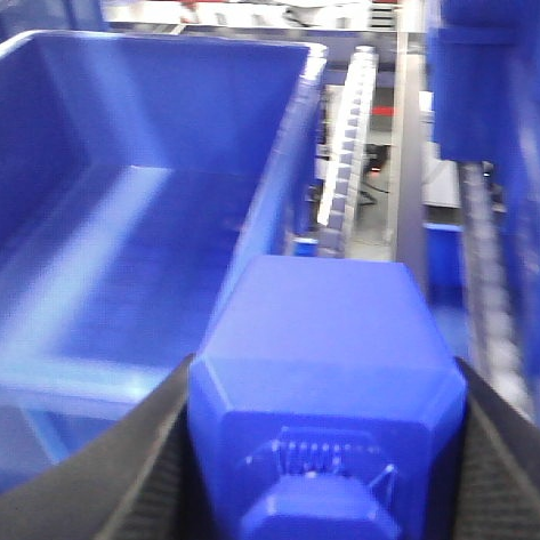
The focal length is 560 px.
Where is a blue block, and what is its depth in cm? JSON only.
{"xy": [327, 388], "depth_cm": 8.6}
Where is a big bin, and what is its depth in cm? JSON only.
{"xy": [134, 228], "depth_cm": 62.7}
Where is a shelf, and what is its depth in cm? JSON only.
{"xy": [347, 138], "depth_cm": 80.3}
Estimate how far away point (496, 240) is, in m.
0.62
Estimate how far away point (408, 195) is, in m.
0.65
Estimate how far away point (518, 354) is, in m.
0.50
